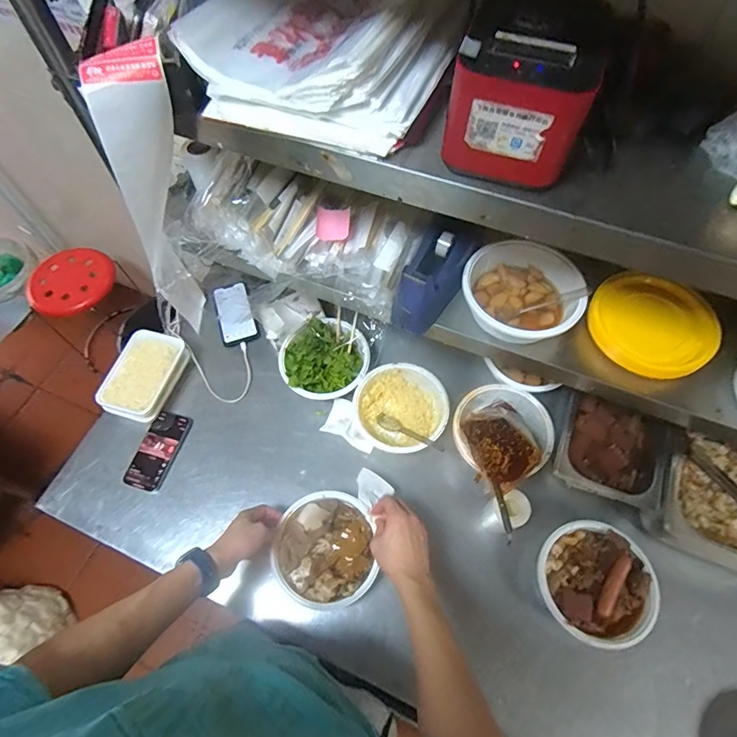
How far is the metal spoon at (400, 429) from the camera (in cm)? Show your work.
Edge pixels: (376, 419), (442, 447)
Physical span across the view: about 13.0 cm
Span in the image = sqrt((442 - 376)^2 + (447 - 419)^2) = 72 px
Focal length: about 440 px
Distance from the camera = focal length * physical span / span in the image = 440 * 13.0 / 72 = 79.4 cm
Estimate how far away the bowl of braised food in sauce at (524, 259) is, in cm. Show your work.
Edge pixels: (462, 292), (588, 292)
Physical span across the view: about 18.7 cm
Span in the image = 588 - 462 = 126 px
Distance from the camera = focal length * physical span / span in the image = 440 * 18.7 / 126 = 65.3 cm
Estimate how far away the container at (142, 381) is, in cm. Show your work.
Edge pixels: (168, 335), (119, 416)
Physical span across the view: about 18.7 cm
Span in the image = sqrt((168 - 119)^2 + (416 - 335)^2) = 95 px
Distance from the camera = focal length * physical span / span in the image = 440 * 18.7 / 95 = 86.6 cm
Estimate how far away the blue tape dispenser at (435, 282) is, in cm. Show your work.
Edge pixels: (458, 220), (407, 332)
Physical span across the view: about 17.8 cm
Span in the image = sqrt((458 - 407)^2 + (332 - 220)^2) = 123 px
Distance from the camera = focal length * physical span / span in the image = 440 * 17.8 / 123 = 63.7 cm
